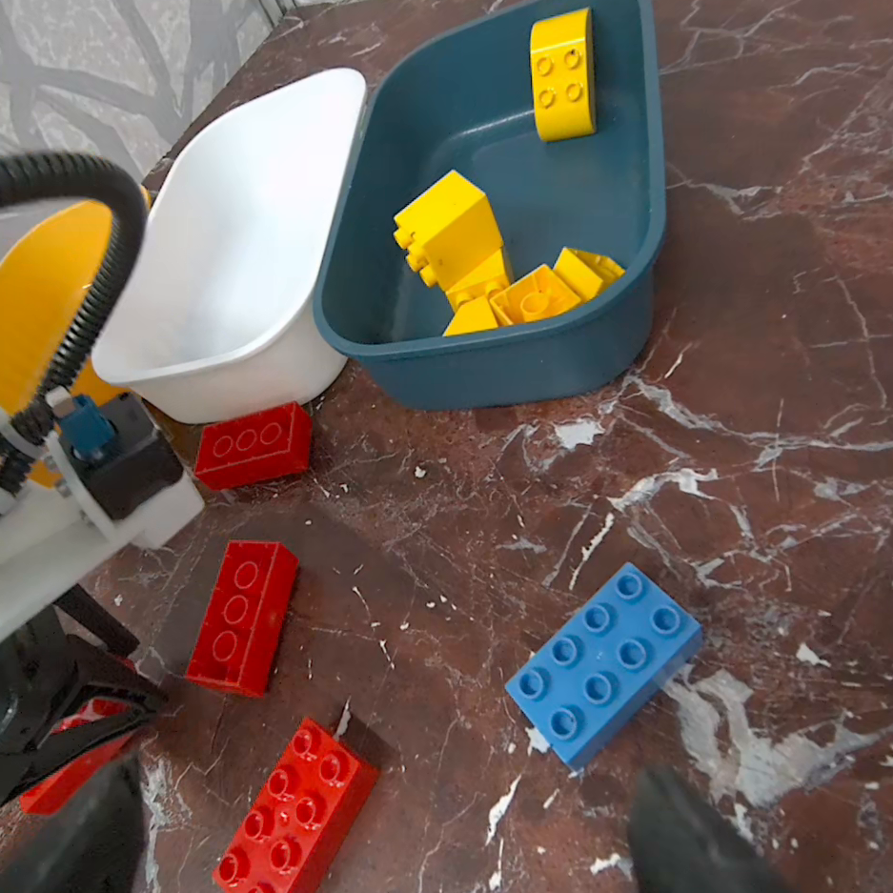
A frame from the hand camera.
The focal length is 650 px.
Along the image's vertical axis, the white container near <193, 309> is displaced from the red lego near <282, 848> in this direction: up.
The position of the red lego near <282, 848>, relative to the blue brick near <600, 670> in the camera's left/right, up/down and forward/back directions, is 4 inches left, 3 inches down and 1 inch forward.
Which way the white container near <193, 309> moves to reach the blue brick near <600, 670>, left or right in the image: right.
Pushing the white container near <193, 309> to the red lego near <282, 848> moves it, in depth from the camera, closer
